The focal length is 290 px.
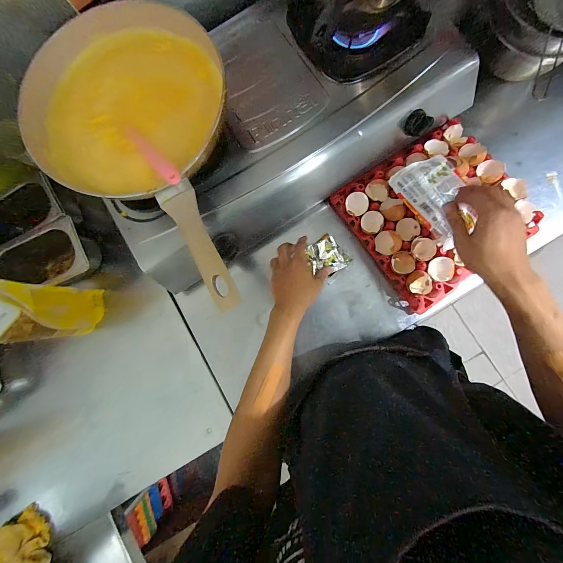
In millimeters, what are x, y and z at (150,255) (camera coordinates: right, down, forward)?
(-227, -48, 514)

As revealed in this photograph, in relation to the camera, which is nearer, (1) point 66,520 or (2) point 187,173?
(2) point 187,173

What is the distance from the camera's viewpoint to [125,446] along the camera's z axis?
2.080ft

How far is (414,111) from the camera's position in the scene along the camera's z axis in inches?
20.09

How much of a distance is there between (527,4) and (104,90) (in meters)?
0.686

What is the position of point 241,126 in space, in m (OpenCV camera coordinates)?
(-0.069, -0.271, 0.491)

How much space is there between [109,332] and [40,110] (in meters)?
0.411

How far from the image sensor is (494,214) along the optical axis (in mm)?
340

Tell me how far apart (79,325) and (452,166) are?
75.4 cm

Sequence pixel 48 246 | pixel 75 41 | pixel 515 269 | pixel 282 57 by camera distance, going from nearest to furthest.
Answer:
pixel 515 269 < pixel 75 41 < pixel 282 57 < pixel 48 246

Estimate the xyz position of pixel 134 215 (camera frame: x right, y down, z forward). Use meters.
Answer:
(-0.259, -0.118, 0.517)

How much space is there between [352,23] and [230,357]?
64.0cm

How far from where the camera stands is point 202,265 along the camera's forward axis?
0.371 metres

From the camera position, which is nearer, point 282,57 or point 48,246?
point 282,57

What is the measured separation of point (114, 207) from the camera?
0.504 metres

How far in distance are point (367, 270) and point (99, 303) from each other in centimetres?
54.8

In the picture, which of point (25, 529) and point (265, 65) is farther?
point (25, 529)

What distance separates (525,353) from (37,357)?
0.898 metres

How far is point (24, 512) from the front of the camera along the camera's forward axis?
0.604 m

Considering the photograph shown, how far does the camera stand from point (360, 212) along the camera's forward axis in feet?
1.755

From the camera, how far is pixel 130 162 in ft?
1.497

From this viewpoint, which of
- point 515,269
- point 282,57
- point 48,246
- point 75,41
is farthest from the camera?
point 48,246

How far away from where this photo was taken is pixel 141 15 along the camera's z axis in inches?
16.30
